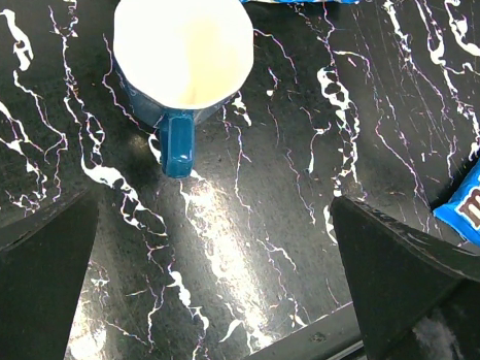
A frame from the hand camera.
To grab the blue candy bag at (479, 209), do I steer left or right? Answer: The answer is right.
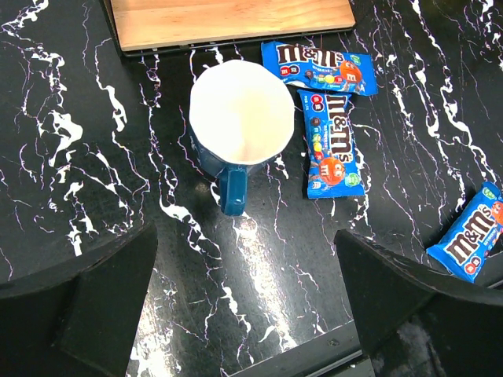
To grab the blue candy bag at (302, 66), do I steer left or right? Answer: The answer is right.
